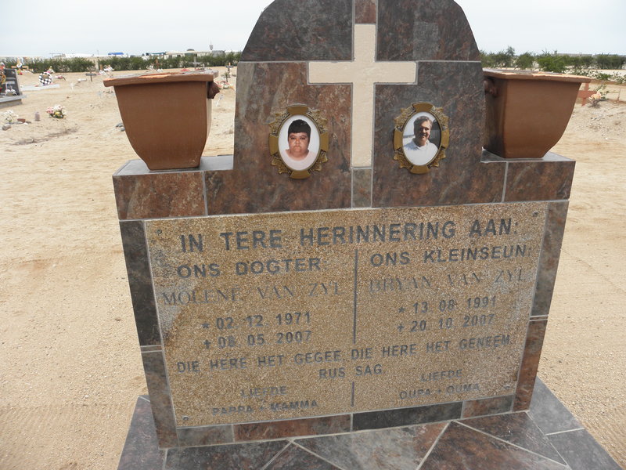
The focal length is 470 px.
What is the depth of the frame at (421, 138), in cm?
107.3
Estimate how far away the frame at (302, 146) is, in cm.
104.0
